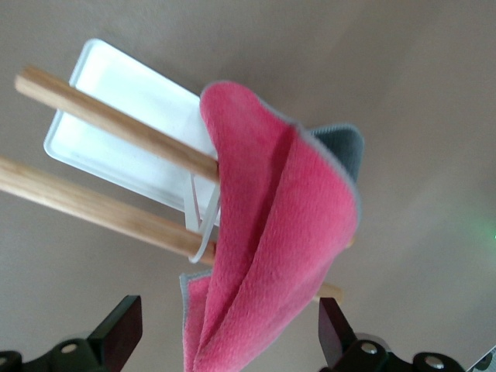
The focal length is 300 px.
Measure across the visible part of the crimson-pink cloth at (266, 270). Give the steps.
True size ≈ 16.5 cm
Endpoints: (258, 354), (283, 119)
Size in pixels = √((283 - 258)² + (354 - 119)²) = 236 px
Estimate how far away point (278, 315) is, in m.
0.171
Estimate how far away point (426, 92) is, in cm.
32.2
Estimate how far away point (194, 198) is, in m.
0.241
